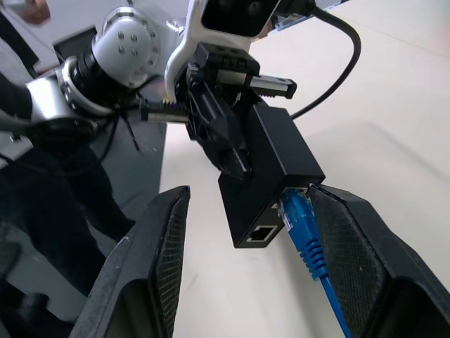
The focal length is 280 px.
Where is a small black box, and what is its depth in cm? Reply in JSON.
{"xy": [271, 170], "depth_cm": 11.0}
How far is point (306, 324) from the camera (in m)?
0.18
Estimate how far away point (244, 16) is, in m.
0.16
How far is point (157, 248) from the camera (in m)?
0.06
